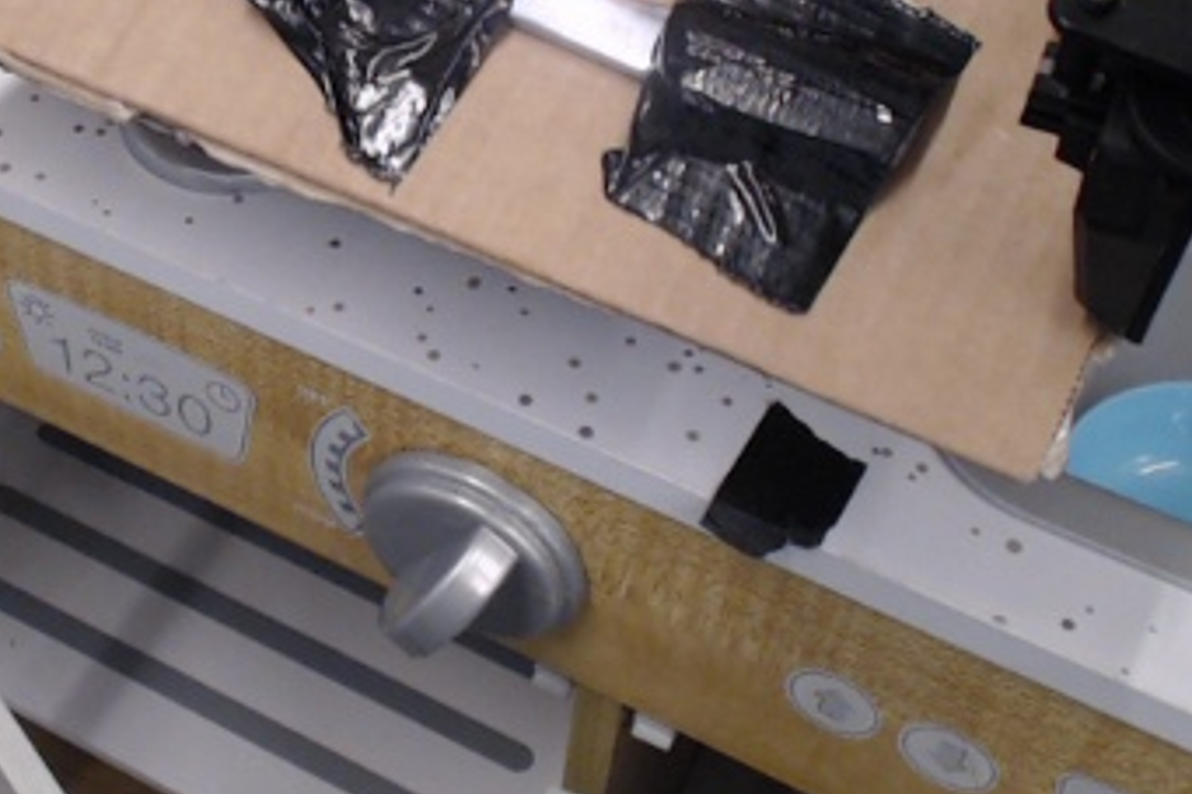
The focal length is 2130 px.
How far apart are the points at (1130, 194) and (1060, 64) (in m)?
0.022
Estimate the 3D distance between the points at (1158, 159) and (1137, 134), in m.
0.005
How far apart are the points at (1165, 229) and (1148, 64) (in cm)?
3.0
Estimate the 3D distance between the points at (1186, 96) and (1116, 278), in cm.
3.7
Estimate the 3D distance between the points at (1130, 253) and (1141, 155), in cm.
2.3
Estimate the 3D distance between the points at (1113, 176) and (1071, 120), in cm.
1.3
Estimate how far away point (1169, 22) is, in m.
0.305
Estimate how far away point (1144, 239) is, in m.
0.323
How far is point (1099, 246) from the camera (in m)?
0.329
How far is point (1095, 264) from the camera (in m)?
0.334
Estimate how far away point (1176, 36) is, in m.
0.303
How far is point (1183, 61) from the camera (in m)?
0.301
